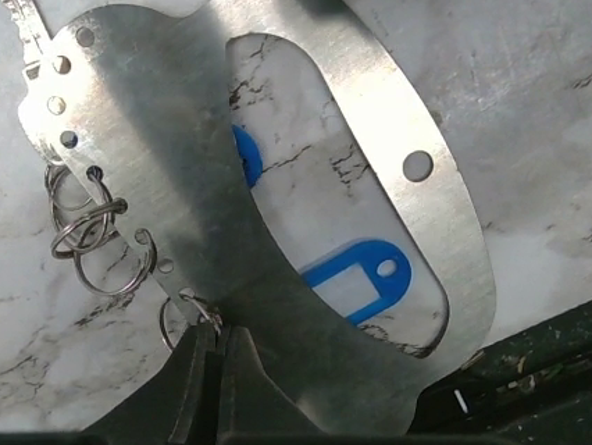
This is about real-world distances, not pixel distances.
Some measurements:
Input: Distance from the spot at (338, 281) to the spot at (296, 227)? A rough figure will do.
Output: 21 millimeters
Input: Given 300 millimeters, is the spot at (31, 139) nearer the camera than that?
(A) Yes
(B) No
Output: A
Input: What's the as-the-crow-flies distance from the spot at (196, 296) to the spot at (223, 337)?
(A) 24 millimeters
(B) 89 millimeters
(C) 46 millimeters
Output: A
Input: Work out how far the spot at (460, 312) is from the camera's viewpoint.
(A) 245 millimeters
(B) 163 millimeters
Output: B
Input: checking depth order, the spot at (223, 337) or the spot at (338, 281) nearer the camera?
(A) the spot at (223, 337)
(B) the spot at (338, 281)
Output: A
